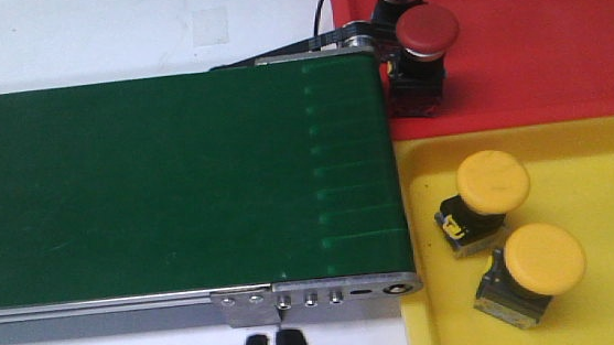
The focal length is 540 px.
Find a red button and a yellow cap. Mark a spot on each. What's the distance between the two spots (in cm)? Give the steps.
Red button: pixel (429, 29), depth: about 33.4 cm
Yellow cap: pixel (546, 261), depth: about 27.0 cm
Gap in the image plane: about 14.3 cm
Depth gap = 33.4 - 27.0 = 6.4 cm
Straight-line distance = sqrt(gap in the image plane^2 + depth gap^2) = sqrt(14.3^2 + 6.4^2) = 15.7 cm
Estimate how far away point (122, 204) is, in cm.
31.8
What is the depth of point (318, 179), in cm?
31.2
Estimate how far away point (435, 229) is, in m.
0.361
